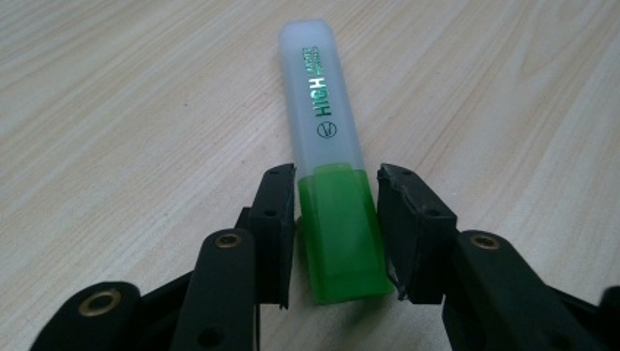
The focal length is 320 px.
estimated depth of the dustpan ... not in the image
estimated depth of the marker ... 9.7 cm
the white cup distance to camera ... not in this picture
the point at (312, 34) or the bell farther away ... not visible
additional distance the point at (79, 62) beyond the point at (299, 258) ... 6.3 cm
